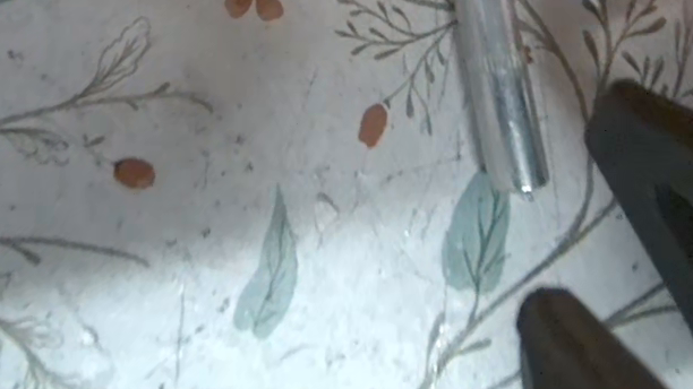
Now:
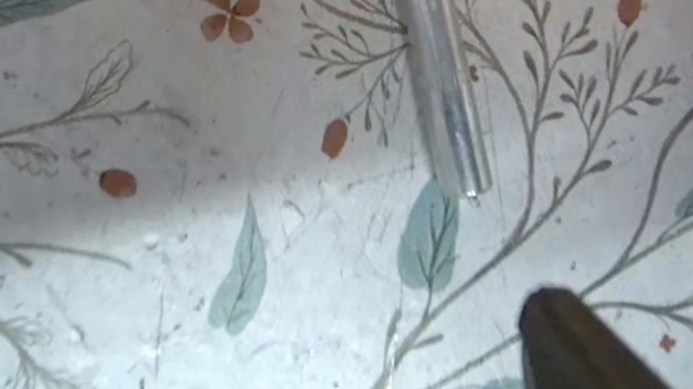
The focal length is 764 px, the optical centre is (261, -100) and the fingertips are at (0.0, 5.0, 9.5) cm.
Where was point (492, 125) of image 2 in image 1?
[548, 111]
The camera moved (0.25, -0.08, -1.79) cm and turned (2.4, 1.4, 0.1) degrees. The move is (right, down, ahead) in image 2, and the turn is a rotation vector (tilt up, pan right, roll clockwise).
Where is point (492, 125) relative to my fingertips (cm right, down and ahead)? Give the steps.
Match in image 1: (548, 111)
Lens distortion: small
Corrected for the turn = (548, 111) rotated by (-2.4, -1.4, -0.1) degrees = (531, 143)
Shift in x = 531 - 492 = 39 px
Pixels from centre = 531 - 261 = 270 px
Depth = (focal length * move right - pixels from centre * move ahead) / shift = (764 * 0.25 - 270 * (-1.79)) / 39 = (191 - (-483.3)) / 39 = 674.3 / 39 = 17.3 cm
Right of the camera ≈ 5.2 cm
Down from the camera ≈ 4.8 cm
From the fingertips = (right, down, depth) - fingertips = (5.2, 4.8, 17.3) - (0.0, 5.0, 9.5) = (5.2, -0.2, 7.8) cm
Would closing now pinch that exact spot? no
